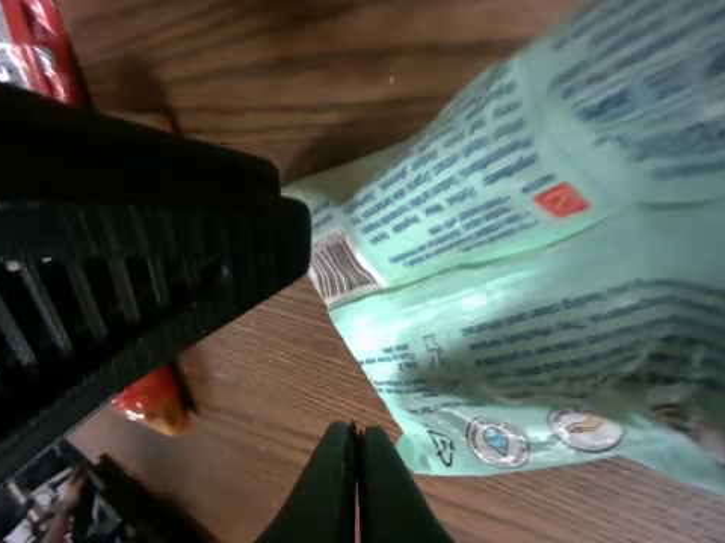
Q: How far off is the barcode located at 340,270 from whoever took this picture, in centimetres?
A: 10.4
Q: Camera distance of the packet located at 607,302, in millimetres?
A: 67
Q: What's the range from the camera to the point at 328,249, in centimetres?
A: 10.4
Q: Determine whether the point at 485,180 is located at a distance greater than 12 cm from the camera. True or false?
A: False.
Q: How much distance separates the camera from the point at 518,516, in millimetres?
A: 136
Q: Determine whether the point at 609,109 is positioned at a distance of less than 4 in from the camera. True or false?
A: True.
